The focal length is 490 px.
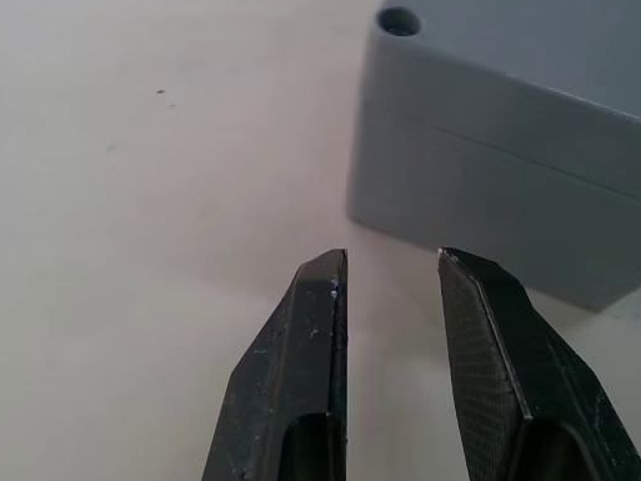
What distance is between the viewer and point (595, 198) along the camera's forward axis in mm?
93

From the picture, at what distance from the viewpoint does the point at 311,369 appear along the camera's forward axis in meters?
0.06

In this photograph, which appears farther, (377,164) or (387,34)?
(377,164)

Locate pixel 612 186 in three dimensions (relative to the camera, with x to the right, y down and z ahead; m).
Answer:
(0.055, -0.010, 0.089)

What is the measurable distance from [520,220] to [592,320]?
0.04 meters

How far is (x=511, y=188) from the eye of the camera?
0.325 ft

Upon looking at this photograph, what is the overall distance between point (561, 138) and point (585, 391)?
4.6cm

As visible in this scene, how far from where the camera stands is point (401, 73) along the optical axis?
85 millimetres

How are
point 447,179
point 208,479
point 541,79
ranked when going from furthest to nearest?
point 447,179, point 541,79, point 208,479

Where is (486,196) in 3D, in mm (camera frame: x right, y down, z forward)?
(36, -9, 104)

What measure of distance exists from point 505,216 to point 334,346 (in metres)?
0.06

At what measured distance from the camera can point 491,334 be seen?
0.219ft

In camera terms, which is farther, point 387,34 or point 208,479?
point 387,34

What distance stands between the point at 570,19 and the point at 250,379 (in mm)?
86

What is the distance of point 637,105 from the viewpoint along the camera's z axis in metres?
0.08

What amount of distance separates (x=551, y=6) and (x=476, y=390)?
73 millimetres

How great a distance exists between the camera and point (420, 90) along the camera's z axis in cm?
8.8

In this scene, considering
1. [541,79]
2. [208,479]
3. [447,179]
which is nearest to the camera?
[208,479]

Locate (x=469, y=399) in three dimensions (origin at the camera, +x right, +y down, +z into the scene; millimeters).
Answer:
(23, 24, 74)

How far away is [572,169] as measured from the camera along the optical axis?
8.9 cm

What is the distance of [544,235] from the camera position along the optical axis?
107 mm

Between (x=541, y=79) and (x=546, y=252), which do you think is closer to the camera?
(x=541, y=79)
